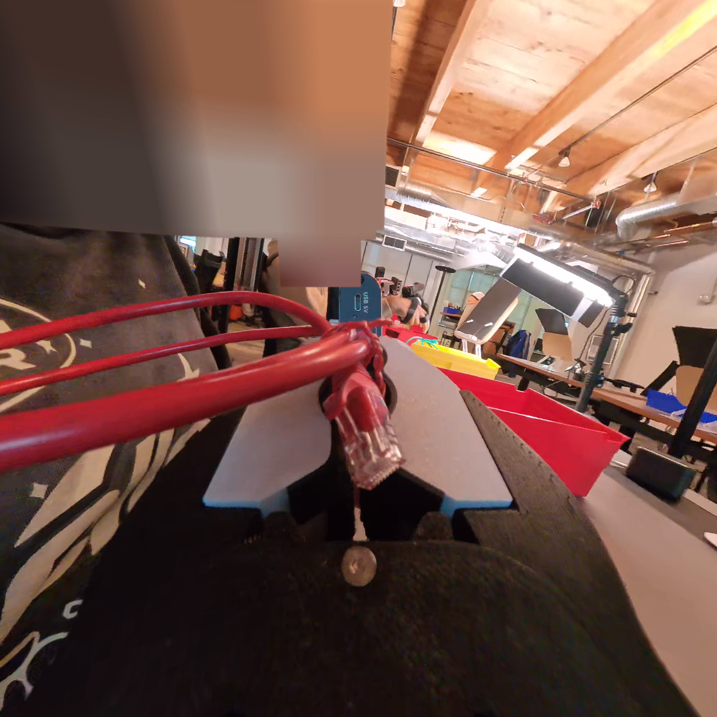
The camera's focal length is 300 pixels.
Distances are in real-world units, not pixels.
Next, the distance between pixel [553, 163] and pixel [508, 112]. Roughly is fine. Answer in a sentence.
I get 1.2 m.
Next, the distance between pixel [515, 223] and pixel [438, 61]. Roughly is fine. Answer in a sentence.
I get 2.5 m.
Next, the distance between pixel [251, 419] and pixel [543, 45]. Roughly is fine. Answer in a sentence.
I get 4.1 m.
